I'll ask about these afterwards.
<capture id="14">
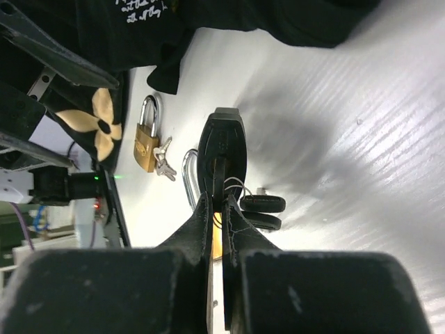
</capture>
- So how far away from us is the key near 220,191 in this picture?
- Approx. 5.4 in
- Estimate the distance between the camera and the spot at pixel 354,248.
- Approx. 6.0 in
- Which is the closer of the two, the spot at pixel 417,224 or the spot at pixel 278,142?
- The spot at pixel 417,224
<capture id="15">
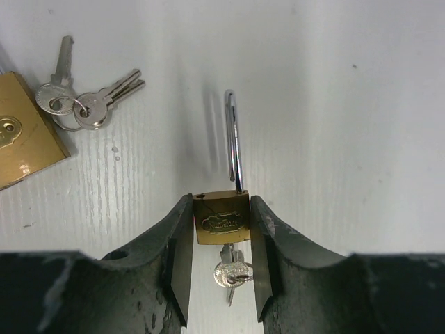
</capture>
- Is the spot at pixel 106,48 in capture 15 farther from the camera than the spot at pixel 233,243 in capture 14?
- Yes
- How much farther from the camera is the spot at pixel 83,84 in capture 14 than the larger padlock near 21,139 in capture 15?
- 3.1 in
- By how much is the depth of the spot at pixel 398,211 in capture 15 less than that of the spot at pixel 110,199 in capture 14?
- 15.1 in
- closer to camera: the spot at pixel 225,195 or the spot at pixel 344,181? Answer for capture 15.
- The spot at pixel 225,195
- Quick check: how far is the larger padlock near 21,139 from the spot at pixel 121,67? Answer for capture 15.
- Approx. 2.6 in
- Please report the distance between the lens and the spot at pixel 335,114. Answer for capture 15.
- Approx. 7.3 in
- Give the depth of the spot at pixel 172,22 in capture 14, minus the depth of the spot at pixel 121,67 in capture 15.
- 3.6 in
